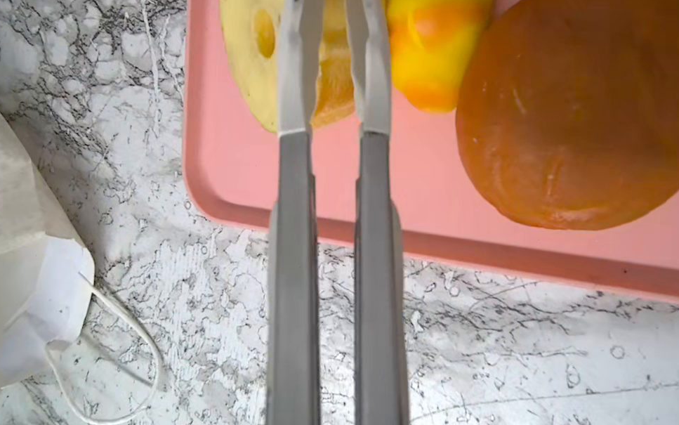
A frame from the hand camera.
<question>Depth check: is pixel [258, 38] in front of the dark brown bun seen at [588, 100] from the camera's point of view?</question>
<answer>No</answer>
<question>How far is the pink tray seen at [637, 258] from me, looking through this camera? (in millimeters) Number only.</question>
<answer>200</answer>
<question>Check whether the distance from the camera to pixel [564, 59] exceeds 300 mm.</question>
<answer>No</answer>
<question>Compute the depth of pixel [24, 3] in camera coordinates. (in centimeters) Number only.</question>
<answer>38.7</answer>
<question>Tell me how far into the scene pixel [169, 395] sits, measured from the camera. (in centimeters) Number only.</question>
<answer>33.8</answer>
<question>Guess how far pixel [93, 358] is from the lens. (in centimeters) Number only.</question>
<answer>37.6</answer>
